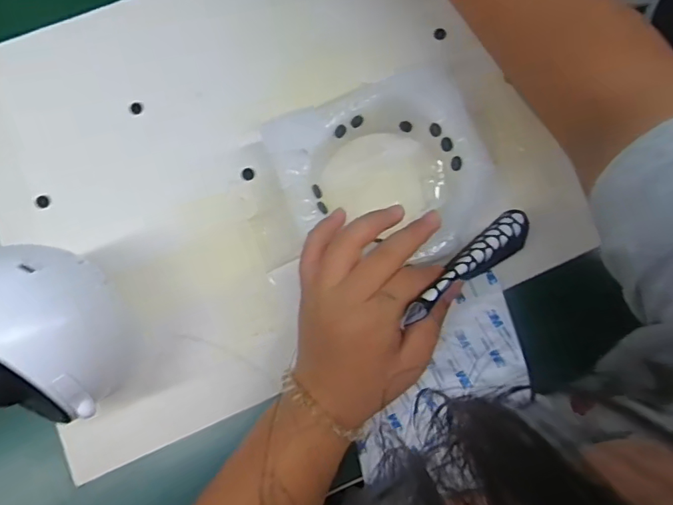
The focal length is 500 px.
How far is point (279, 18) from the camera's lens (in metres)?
0.432

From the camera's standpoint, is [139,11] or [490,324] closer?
[490,324]

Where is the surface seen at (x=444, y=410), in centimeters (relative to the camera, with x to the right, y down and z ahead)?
(7.3, 10.7, 33.7)

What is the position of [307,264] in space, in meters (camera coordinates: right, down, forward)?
(-0.017, 0.007, 0.293)

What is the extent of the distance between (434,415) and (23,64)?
1.327ft

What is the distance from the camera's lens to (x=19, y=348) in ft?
0.825

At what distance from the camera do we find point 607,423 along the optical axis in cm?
25.8

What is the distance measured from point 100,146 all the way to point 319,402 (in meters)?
0.270

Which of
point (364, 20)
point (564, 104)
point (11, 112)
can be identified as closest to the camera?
point (564, 104)

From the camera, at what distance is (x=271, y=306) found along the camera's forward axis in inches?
14.77

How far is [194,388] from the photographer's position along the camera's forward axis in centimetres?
37.3

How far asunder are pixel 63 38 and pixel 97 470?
1.070ft

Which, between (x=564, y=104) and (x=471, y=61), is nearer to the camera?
(x=564, y=104)

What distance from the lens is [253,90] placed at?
414 mm

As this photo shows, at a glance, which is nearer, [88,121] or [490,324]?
[490,324]

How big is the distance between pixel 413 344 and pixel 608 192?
0.135 meters

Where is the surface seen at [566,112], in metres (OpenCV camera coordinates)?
(0.144, -0.088, 0.314)

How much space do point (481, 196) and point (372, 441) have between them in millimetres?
187

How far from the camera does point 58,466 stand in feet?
1.149

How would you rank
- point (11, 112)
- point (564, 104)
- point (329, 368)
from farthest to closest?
point (11, 112) → point (564, 104) → point (329, 368)

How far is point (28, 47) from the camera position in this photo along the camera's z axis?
0.390m

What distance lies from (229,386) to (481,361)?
7.25 inches

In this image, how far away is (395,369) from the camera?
0.893ft
